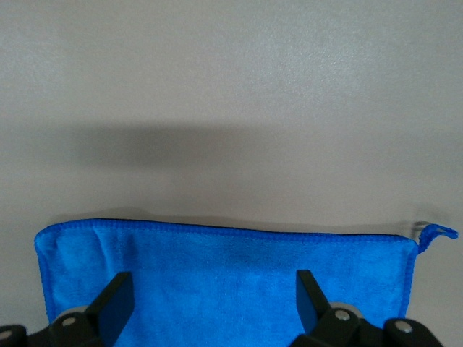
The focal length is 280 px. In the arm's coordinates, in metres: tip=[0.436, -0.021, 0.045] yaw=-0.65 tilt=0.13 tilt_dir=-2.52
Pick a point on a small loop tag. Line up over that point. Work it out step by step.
Small loop tag: pixel (434, 233)
Going straight down, the gripper lands at: (221, 235)
Error right in the picture ≈ 0.158 m
Error up in the picture ≈ 0.005 m
Picture right, in the arm's axes = (cos(yaw), sin(yaw)) = (cos(-0.65), sin(-0.65)) = (0.796, -0.605)
Picture up, in the arm's axes = (-sin(yaw), cos(yaw)) = (0.605, 0.796)
Move = error right × picture right + error up × picture up = 0.158 × (0.796, -0.605) + 0.005 × (0.605, 0.796) = (0.129, -0.092) m
Goal = tip + move = (0.436, -0.021) + (0.129, -0.092) = (0.565, -0.113) m
Length of the move = √(0.129² + (-0.092)²) = 0.158 m
Lined up to begin with (within 0.02 m)? 0.158 ≥ 0.02, so no
